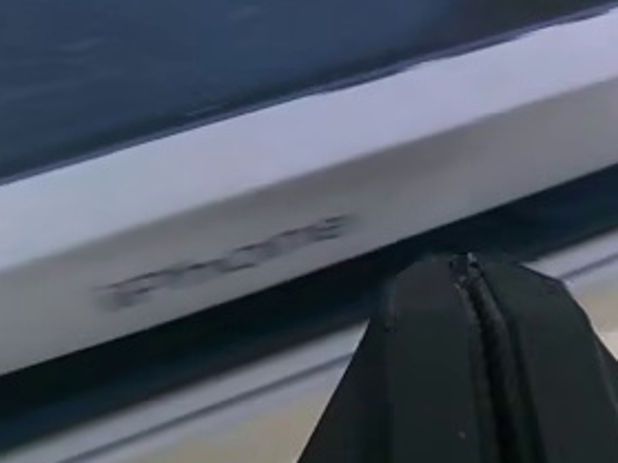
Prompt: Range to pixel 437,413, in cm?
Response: 6.7 cm or so.

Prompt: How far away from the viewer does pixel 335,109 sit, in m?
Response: Pixel 335,109 sits about 0.102 m away.

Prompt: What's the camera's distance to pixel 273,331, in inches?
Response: The camera is 4.9 in from pixel 273,331.

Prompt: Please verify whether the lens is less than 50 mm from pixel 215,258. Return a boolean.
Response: false

